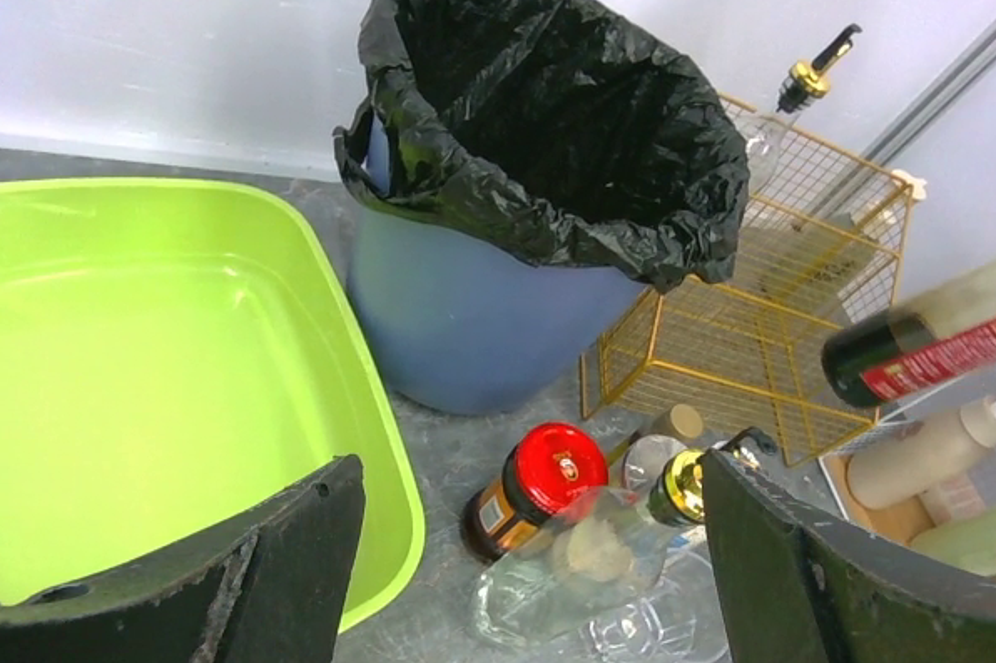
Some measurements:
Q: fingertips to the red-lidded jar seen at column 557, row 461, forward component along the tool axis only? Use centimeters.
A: Roughly 16.1 cm ahead of the tips.
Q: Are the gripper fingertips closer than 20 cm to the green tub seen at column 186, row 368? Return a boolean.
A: false
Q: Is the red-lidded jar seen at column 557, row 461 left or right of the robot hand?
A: Right, judging by the image.
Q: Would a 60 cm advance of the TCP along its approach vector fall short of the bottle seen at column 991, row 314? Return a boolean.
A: false
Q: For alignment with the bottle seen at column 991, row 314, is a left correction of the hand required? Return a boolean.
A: false
